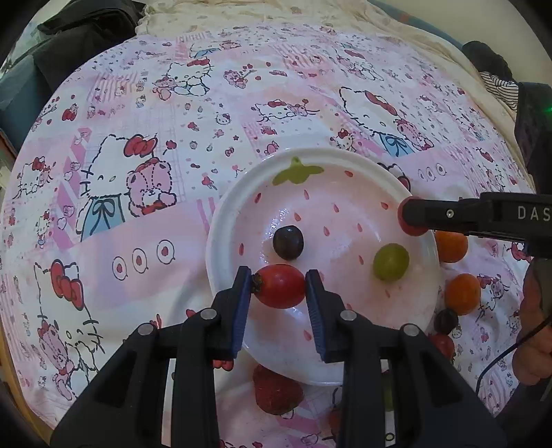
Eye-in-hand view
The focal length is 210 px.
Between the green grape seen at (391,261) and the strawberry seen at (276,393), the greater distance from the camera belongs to the green grape.
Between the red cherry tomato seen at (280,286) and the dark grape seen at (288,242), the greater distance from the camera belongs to the dark grape.
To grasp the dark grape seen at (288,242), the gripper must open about 2.4 centimetres.
